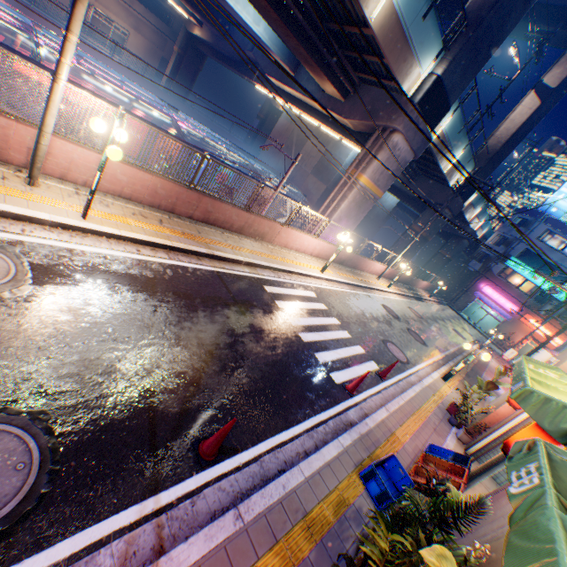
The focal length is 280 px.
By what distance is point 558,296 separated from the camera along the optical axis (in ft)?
112

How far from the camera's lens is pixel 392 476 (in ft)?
19.1

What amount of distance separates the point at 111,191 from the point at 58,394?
6203mm

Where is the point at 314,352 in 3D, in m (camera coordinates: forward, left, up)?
(8.45, -0.91, -2.05)

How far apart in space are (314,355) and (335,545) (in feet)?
14.8

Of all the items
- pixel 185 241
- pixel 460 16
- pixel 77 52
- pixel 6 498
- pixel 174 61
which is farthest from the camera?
pixel 174 61

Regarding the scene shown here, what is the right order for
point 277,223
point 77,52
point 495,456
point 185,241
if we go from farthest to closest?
1. point 77,52
2. point 277,223
3. point 185,241
4. point 495,456

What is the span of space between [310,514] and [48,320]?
500cm

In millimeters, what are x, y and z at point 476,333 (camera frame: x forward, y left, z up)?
(34938, -23747, -6169)

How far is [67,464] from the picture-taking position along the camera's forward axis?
3.25m

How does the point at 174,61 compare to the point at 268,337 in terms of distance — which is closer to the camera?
the point at 268,337

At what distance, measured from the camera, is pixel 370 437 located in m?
6.54

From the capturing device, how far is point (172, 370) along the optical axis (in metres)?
5.04

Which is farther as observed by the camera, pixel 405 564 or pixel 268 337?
pixel 268 337

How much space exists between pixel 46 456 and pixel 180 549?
1815 mm

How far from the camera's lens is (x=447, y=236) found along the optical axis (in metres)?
38.9

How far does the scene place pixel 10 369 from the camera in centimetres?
363

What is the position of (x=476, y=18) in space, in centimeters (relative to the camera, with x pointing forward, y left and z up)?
(1364, -927, 1277)

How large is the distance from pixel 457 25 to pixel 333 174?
1597cm

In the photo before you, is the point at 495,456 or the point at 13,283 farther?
the point at 495,456

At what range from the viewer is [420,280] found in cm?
3238

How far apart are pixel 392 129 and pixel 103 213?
15.2 meters

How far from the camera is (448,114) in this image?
59.1ft
